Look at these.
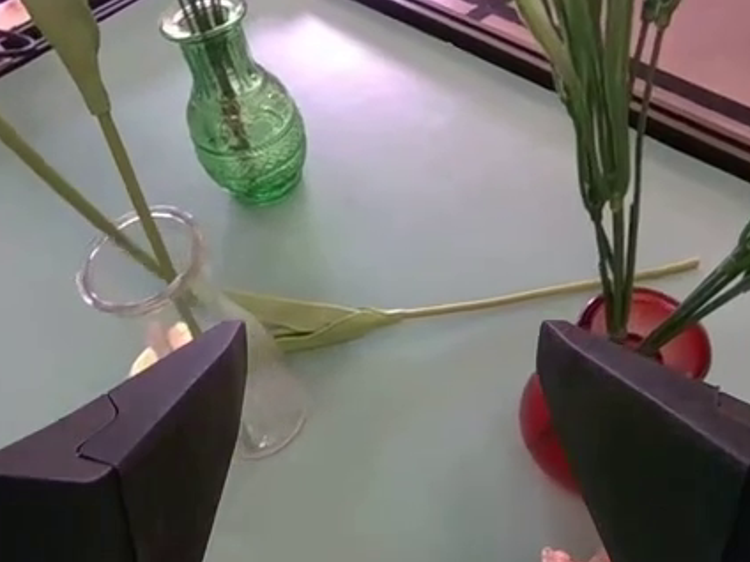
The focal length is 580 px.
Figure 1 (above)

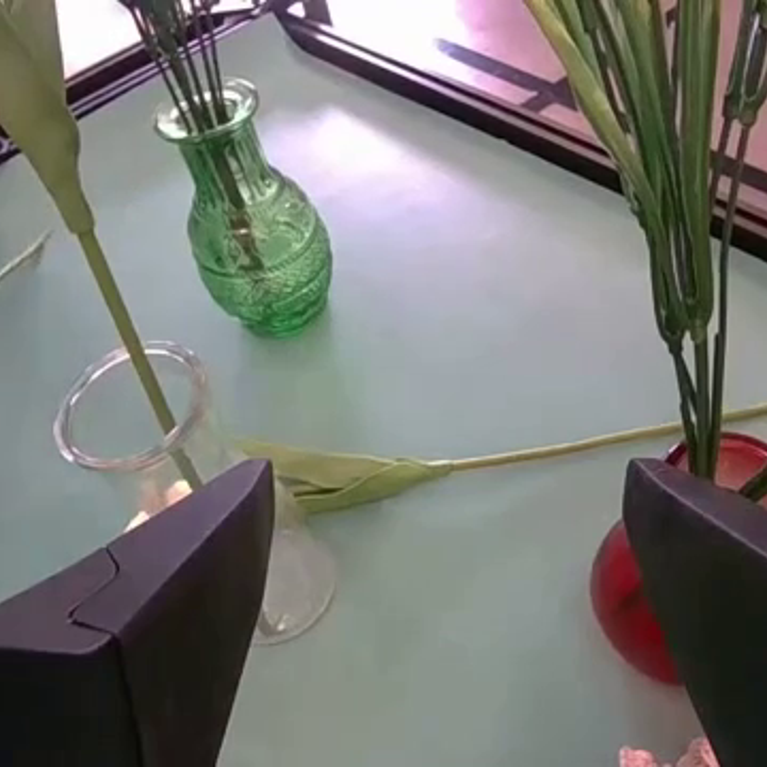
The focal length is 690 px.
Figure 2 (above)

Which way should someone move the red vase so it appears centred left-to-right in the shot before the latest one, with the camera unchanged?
left
